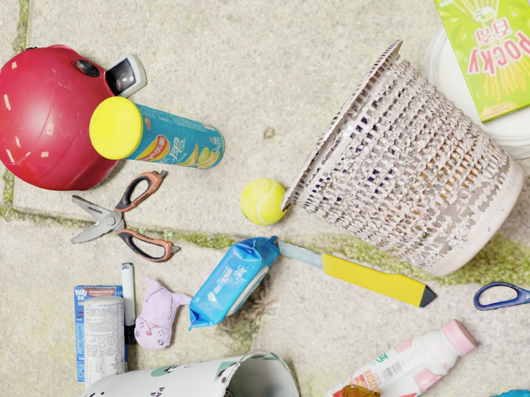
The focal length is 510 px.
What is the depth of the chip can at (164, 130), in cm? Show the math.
Opposite edges: (90, 121), (223, 154)
Real span parallel to the image plane ≈ 18.1 cm
Span in the image = √((223 − 90)² + (154 − 121)²) = 137 px
Distance = focal length × real span ÷ span in the image = 510 × 18.1 ÷ 137 = 67.4 cm
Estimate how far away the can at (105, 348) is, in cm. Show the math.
Opposite edges: (103, 296), (105, 377)
Real span parallel to the image plane ≈ 12.2 cm
Span in the image = √((105 − 103)² + (377 − 296)²) = 81 px
Distance = focal length × real span ÷ span in the image = 510 × 12.2 ÷ 81 = 76.8 cm
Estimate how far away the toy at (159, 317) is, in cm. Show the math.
Opposite edges: (167, 289), (140, 345)
Real span parallel to the image plane ≈ 9.5 cm
Span in the image = √((167 − 140)² + (345 − 289)²) = 62 px
Distance = focal length × real span ÷ span in the image = 510 × 9.5 ÷ 62 = 78.1 cm
